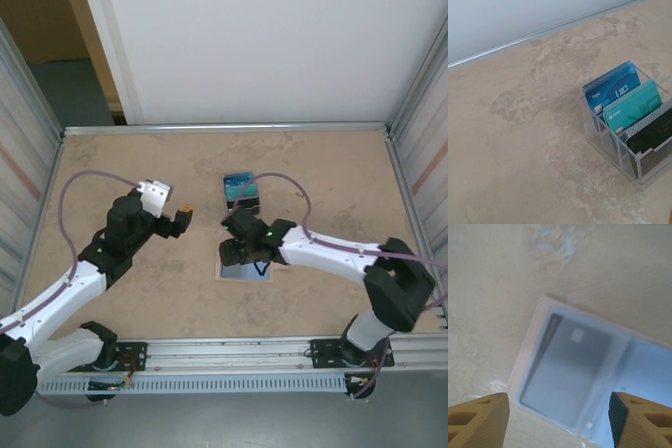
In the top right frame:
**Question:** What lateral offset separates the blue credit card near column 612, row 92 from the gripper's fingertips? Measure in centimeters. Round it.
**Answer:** 10 centimeters to the right

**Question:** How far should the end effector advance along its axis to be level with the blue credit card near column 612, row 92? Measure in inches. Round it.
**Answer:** 10 inches

